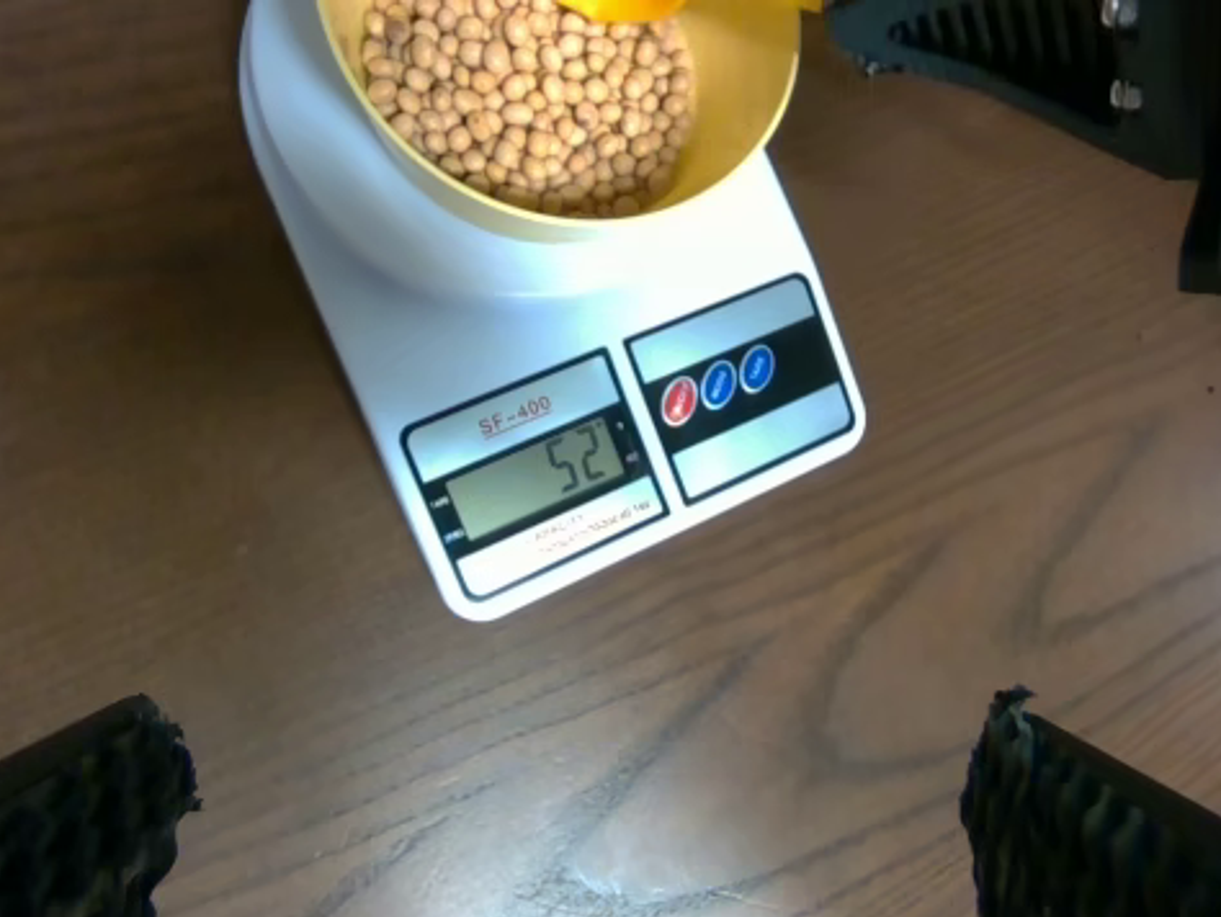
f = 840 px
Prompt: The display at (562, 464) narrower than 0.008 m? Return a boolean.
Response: False

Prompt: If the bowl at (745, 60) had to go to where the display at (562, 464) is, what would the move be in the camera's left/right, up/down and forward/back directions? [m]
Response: 0.050 m left, 0.109 m down, 0.026 m forward

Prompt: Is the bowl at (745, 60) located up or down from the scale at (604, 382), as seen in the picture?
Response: Up

